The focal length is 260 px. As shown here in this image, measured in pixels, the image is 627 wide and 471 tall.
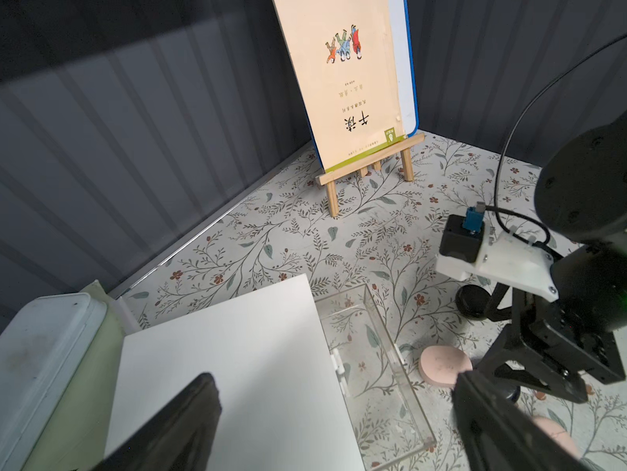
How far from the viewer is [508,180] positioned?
49.9 centimetres

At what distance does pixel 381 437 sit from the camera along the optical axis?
0.940ft

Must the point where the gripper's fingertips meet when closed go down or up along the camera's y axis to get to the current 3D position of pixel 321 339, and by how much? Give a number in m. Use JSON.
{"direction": "down", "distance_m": 0.029}

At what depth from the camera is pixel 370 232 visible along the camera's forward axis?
1.529 ft

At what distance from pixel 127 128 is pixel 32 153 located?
10.4cm

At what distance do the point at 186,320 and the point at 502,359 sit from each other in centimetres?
27.3

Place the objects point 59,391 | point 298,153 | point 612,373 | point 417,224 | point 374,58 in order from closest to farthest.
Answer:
point 612,373, point 59,391, point 374,58, point 417,224, point 298,153

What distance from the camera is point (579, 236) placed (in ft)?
0.432

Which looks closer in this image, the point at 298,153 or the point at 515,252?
the point at 515,252

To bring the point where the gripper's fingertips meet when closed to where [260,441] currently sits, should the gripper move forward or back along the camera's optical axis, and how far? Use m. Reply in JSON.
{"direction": "forward", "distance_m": 0.086}

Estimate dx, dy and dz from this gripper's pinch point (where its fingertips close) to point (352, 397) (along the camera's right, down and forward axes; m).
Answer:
(0.039, 0.131, 0.220)

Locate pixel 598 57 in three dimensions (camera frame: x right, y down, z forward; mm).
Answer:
(484, -283, 408)

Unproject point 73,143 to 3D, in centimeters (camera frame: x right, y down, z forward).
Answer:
(-30.8, -11.2, 36.9)

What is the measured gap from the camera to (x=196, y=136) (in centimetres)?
48.2

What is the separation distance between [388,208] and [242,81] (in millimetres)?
349

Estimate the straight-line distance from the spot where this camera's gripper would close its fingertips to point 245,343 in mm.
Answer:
147

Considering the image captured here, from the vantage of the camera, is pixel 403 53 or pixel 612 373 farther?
pixel 403 53

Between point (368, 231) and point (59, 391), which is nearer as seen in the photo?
point (59, 391)

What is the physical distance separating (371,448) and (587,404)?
0.249 metres

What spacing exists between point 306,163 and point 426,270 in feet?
1.155

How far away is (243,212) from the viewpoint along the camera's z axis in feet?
1.759

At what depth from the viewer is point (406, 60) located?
430 millimetres

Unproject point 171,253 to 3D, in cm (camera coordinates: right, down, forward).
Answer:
(-25.9, 3.1, 50.8)

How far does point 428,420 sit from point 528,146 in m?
0.583

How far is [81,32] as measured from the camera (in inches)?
13.04

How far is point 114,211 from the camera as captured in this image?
1.438 feet

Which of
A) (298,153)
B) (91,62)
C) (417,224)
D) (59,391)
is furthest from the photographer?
(298,153)
